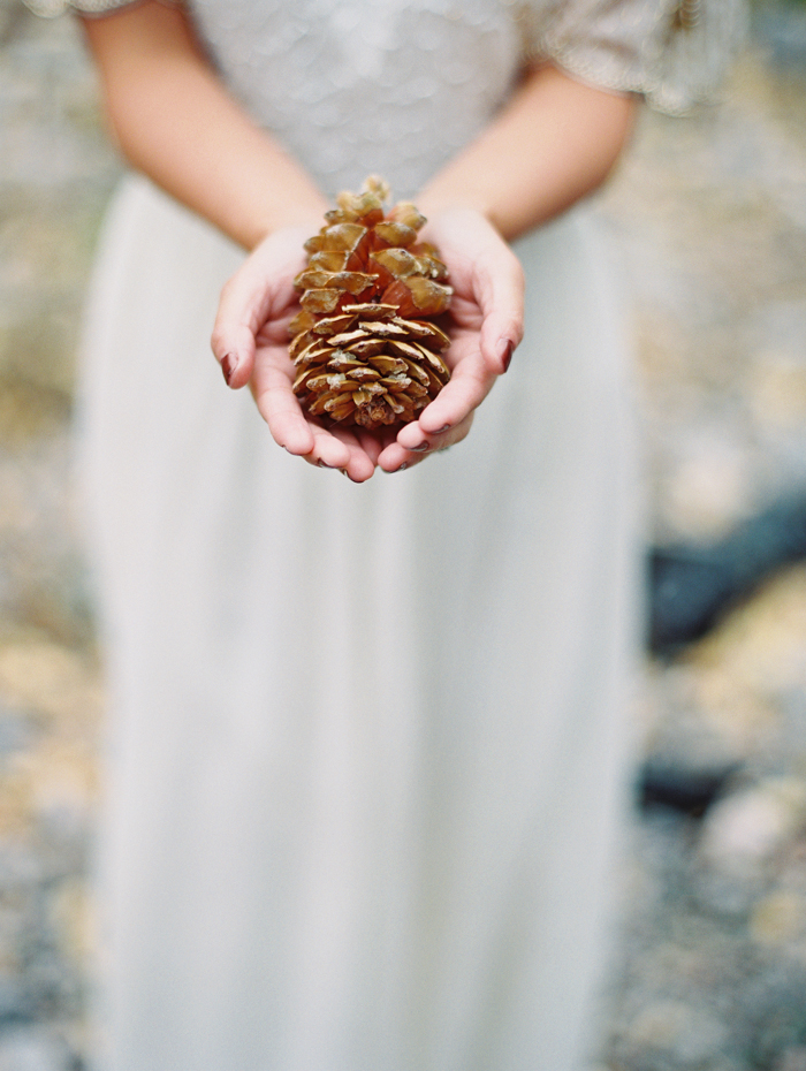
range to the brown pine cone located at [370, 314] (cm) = 64.9
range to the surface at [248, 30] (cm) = 77.3
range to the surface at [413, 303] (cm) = 66.0
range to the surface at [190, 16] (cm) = 78.6
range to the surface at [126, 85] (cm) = 79.5
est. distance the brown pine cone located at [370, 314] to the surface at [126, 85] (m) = 0.253
